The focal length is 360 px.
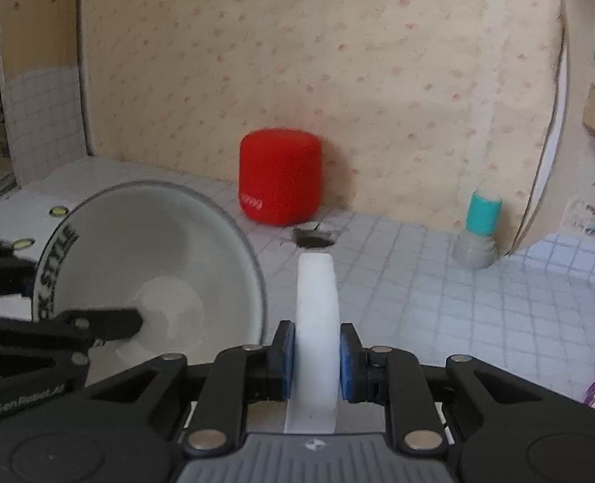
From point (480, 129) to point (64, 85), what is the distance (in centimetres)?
55.7

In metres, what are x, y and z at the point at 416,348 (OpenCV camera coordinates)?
(0.076, 0.069, 0.221)

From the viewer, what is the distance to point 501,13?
22.6 centimetres

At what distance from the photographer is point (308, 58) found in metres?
0.324

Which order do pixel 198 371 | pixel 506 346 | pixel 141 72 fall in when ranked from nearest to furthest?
1. pixel 198 371
2. pixel 506 346
3. pixel 141 72

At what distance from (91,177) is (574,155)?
56.0 cm

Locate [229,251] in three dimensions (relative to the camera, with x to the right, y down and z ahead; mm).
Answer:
(-32, 5, 170)

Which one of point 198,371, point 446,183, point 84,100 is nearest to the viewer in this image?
point 198,371

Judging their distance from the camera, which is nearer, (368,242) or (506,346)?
(506,346)

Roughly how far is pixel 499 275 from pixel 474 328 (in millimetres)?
81

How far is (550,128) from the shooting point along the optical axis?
0.254m

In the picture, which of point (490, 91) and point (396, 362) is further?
point (490, 91)

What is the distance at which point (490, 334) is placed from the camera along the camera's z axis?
22.7cm

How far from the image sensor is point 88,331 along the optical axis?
0.145 metres

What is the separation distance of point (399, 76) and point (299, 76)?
0.099m

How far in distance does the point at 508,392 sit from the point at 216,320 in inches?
5.66

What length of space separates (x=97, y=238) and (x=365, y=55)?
26.9cm

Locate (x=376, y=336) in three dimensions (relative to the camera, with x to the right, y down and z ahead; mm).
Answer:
(51, 62, 230)

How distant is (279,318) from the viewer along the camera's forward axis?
0.241m

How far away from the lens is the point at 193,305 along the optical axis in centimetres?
19.1

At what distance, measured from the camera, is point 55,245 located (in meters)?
0.160

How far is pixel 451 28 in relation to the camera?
255 mm

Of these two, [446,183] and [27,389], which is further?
[446,183]
